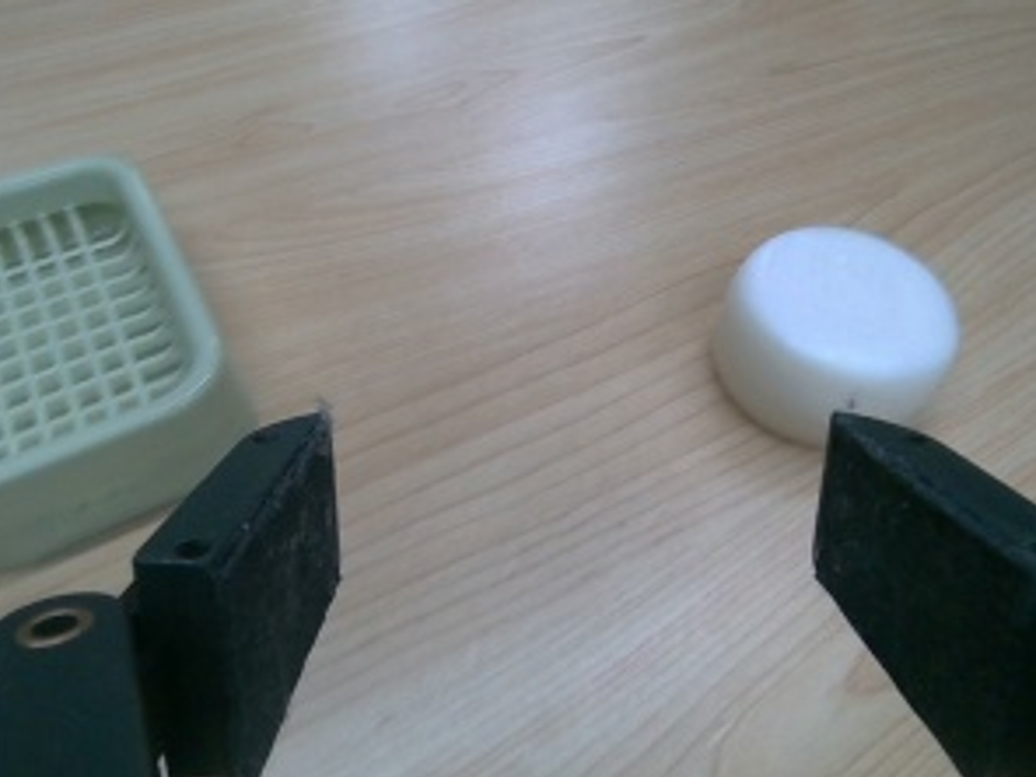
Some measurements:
* **the white soap bar width:** 0.061 m
* **depth to the white soap bar:** 0.204 m
